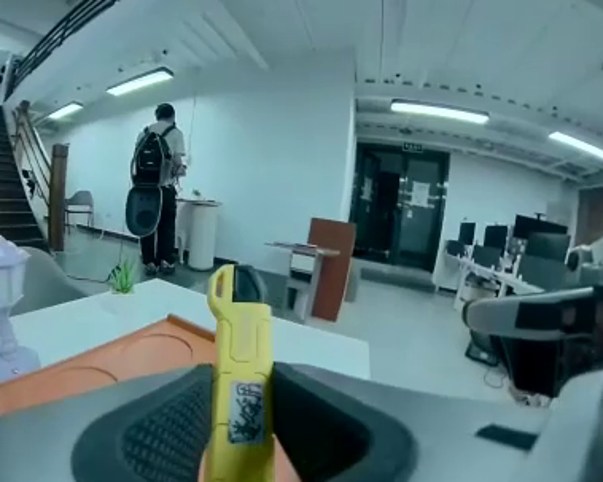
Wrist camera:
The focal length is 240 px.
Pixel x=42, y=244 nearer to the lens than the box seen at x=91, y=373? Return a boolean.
false
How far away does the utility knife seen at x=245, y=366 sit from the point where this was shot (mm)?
Approximately 97 mm.
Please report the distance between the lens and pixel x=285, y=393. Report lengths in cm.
It's 9.0 cm away.
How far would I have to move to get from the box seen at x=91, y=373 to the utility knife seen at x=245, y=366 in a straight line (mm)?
roughly 197 mm
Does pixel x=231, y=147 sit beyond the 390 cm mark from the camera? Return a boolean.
false
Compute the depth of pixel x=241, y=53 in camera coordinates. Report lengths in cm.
250.8 cm from the camera.
